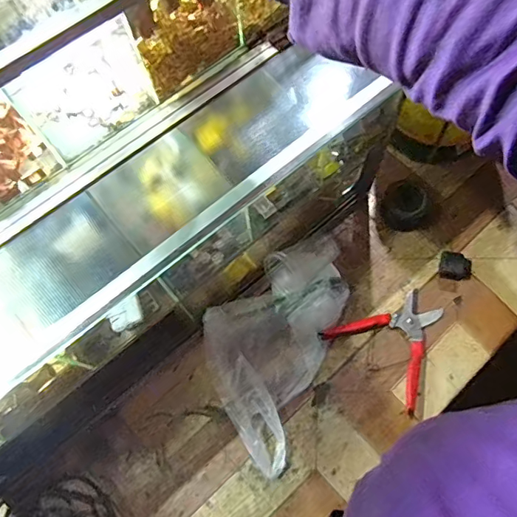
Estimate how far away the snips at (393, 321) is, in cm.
62.9
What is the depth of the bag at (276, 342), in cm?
61.7
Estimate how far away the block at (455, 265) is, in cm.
66.6
